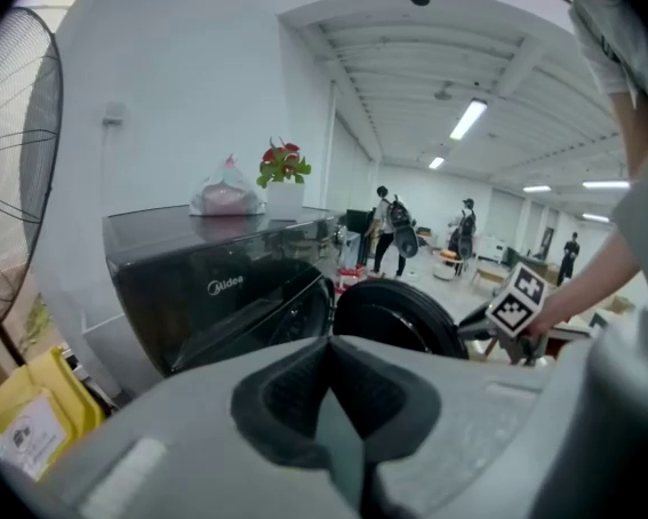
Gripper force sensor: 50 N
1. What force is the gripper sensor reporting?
50 N
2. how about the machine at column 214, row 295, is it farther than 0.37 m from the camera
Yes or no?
no
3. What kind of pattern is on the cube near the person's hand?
Black-and-white square marker pattern
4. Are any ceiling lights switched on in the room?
Yes, several ceiling lights are on.
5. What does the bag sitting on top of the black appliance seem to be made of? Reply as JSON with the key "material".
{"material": "plastic"}
